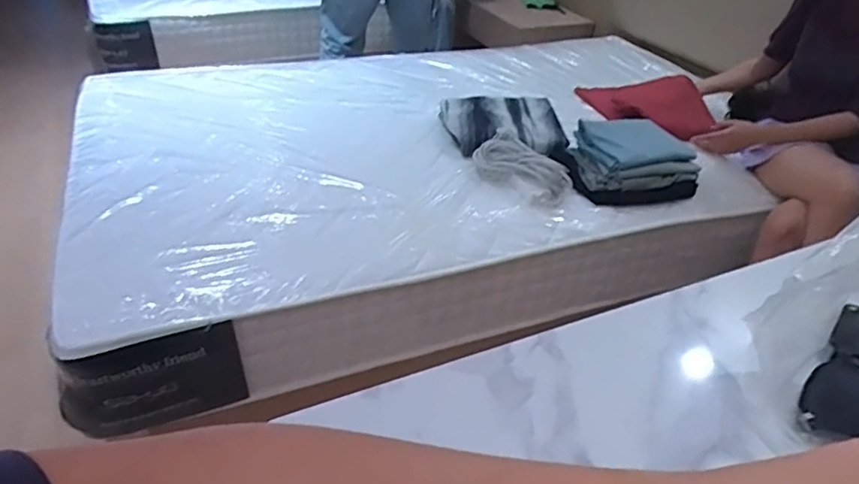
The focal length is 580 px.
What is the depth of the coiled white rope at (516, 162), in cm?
134.6
